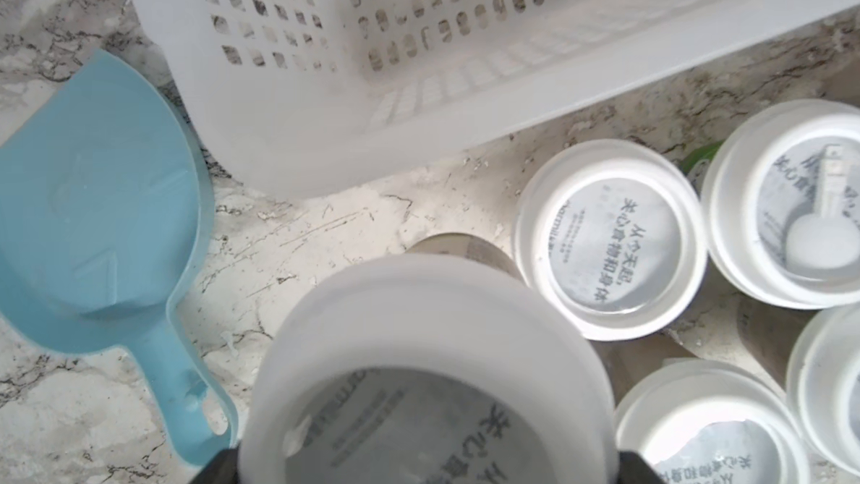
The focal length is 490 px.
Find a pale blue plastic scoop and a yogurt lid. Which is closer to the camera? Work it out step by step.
Pale blue plastic scoop: pixel (86, 209), depth: about 27.4 cm
Yogurt lid: pixel (607, 230), depth: about 17.8 cm
Compare the depths: 17.8 < 27.4
Closer to the camera: yogurt lid
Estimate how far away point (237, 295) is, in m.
0.28
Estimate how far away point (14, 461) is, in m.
0.30
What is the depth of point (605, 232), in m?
0.18
